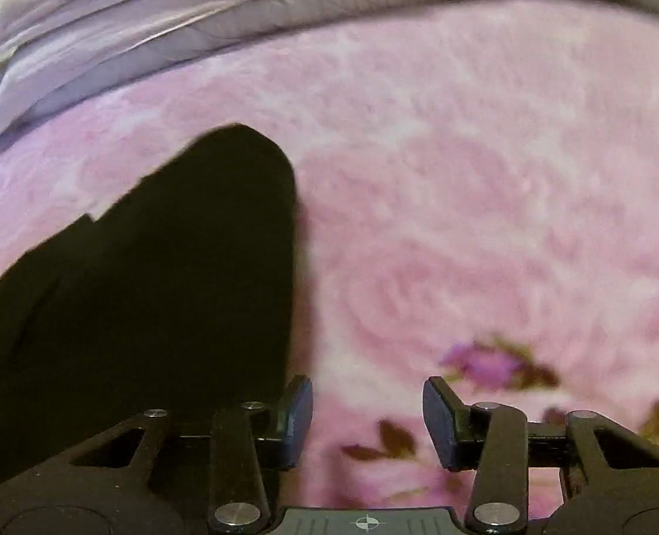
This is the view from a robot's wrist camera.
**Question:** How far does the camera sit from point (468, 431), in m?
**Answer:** 0.089 meters

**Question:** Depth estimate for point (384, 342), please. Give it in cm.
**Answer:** 22.1 centimeters

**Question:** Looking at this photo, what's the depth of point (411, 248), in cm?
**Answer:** 26.4 centimeters

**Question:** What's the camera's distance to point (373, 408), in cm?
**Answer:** 19.5 centimeters

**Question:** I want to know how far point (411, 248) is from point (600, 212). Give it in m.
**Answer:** 0.139 meters

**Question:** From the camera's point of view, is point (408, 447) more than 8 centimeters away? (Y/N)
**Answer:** Y

